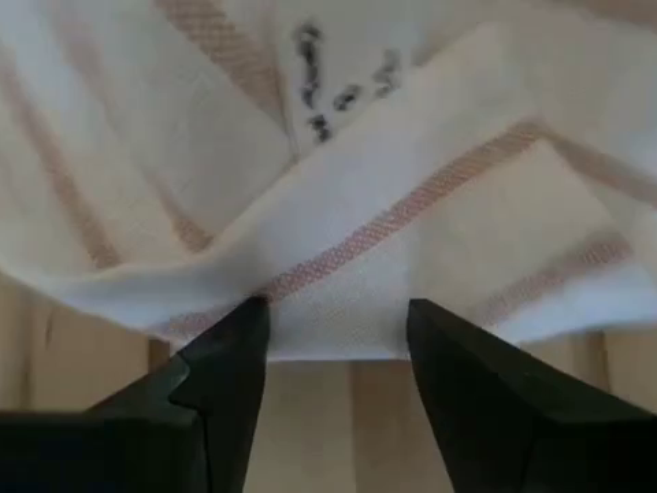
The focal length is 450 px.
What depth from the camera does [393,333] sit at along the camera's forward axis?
111 millimetres

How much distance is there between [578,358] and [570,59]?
7.8cm

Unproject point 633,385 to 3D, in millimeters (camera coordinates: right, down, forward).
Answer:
(79, 36, 119)

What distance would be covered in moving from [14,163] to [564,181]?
0.455 feet

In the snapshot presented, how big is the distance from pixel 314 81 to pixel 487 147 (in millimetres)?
47

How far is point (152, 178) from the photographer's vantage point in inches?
4.19

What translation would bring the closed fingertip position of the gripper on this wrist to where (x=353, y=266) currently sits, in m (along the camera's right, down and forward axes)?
(0.002, -0.014, 0.000)

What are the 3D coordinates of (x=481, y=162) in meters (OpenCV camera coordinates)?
(0.039, -0.021, 0.115)

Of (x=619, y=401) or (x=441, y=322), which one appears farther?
(x=441, y=322)

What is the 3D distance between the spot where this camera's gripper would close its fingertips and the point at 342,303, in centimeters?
0.5

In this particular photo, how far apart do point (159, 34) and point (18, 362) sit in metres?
0.090

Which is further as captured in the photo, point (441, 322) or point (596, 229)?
point (596, 229)

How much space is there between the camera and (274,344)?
10.7 centimetres

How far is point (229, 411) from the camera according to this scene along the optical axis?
0.067 meters

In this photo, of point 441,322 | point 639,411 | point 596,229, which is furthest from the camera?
point 596,229

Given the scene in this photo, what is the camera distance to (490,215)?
11.4cm

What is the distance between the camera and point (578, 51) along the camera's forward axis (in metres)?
0.120

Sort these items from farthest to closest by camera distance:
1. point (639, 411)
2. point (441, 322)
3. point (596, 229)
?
point (596, 229) → point (441, 322) → point (639, 411)

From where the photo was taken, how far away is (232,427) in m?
0.069

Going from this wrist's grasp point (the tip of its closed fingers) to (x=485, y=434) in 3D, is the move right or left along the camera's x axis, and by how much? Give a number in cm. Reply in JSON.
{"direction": "right", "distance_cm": 2.2}

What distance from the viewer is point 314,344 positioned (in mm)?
109

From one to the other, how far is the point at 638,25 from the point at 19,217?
0.167 meters

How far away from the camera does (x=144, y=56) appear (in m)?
0.107

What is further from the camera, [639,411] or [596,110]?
[596,110]

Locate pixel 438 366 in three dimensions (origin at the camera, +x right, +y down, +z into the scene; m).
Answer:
(0.022, 0.024, 0.090)

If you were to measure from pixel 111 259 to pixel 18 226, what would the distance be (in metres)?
0.025
